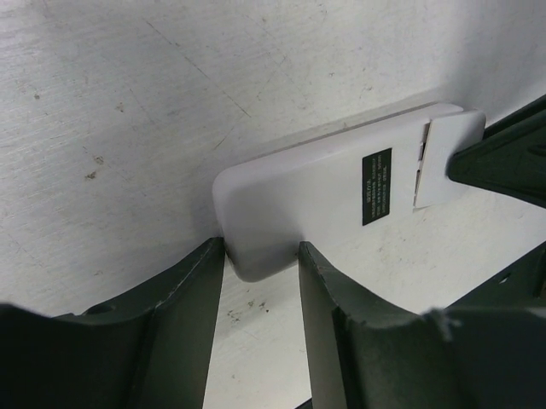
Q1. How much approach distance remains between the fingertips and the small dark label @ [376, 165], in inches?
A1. 1.2 in.

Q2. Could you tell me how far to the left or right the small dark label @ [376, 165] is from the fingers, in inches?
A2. 2.1 in right.

